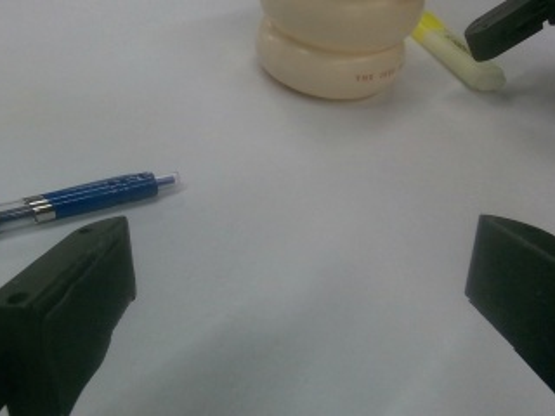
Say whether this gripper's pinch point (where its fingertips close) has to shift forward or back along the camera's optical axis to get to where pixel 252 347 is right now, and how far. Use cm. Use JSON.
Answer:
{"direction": "forward", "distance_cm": 2.0}

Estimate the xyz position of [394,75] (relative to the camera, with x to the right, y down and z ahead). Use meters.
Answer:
(0.075, -0.086, 0.245)

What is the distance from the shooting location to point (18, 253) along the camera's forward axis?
146 mm

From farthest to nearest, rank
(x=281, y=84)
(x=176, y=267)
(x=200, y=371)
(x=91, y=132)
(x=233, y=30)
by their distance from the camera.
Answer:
(x=233, y=30) → (x=281, y=84) → (x=91, y=132) → (x=176, y=267) → (x=200, y=371)

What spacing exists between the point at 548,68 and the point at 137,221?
355 mm

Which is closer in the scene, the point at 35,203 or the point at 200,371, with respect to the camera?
the point at 200,371

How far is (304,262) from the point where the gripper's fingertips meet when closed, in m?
0.05

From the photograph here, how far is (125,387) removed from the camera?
119 millimetres

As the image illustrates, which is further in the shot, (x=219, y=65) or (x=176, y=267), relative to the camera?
(x=219, y=65)

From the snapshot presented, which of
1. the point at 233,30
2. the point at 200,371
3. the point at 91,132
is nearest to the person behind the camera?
the point at 200,371

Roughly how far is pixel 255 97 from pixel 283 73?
0.076 ft

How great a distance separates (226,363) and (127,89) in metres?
0.18

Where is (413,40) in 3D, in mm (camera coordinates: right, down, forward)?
(118, -146, 331)

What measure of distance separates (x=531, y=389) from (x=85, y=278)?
0.15 meters

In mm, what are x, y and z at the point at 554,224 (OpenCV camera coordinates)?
(140, 8, 195)

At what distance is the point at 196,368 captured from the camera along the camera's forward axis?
0.414 feet

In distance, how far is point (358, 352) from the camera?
0.14 metres

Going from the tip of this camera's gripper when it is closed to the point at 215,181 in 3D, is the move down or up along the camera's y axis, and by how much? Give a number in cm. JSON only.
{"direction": "up", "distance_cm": 2.1}

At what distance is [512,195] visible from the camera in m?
0.21

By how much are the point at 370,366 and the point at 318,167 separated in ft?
0.34

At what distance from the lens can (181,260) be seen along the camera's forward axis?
0.15m

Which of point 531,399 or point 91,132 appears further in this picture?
point 91,132

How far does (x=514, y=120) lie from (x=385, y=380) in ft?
0.70

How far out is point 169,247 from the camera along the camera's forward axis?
157 mm

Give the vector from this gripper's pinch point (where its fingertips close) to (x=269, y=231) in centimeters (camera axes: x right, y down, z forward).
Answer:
(-0.9, 0.3, 5.6)

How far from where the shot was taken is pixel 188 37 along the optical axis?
11.29 inches

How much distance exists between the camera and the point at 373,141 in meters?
0.22
